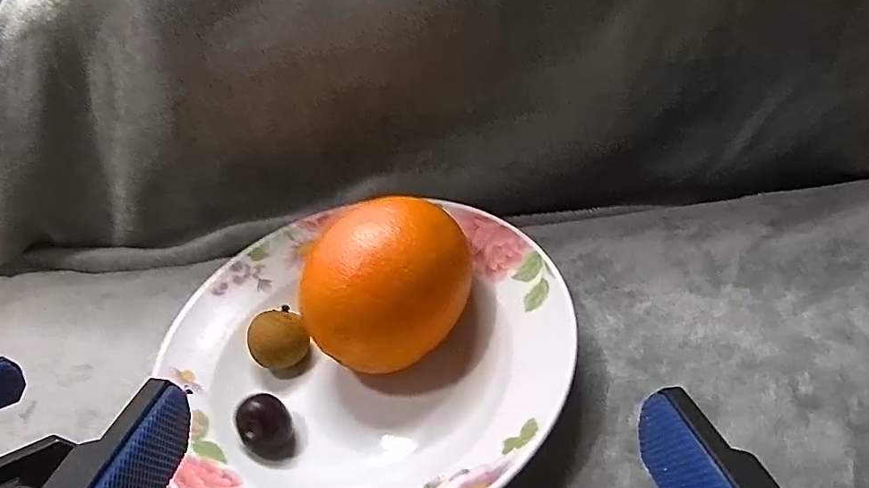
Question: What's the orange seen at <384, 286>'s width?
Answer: 0.062 m.

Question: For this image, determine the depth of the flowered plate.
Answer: 0.199 m.

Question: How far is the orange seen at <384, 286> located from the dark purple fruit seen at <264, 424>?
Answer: 0.074 m.

